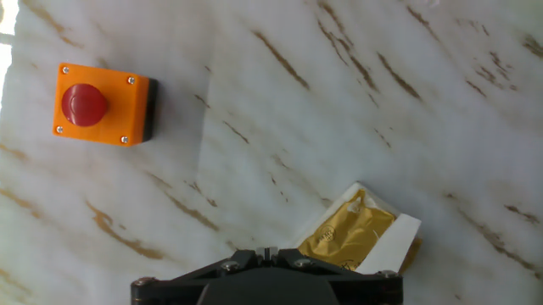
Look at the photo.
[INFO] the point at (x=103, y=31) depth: 0.43 m.
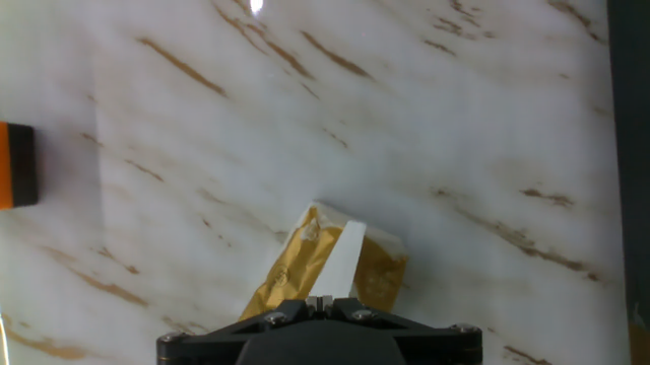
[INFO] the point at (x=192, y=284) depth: 0.40 m.
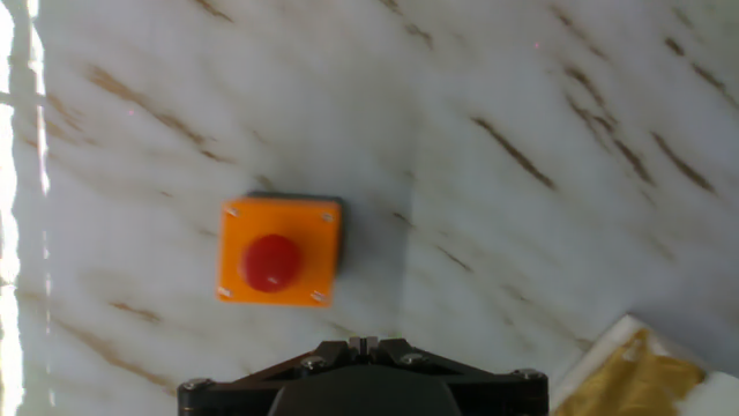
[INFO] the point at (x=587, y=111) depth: 0.41 m.
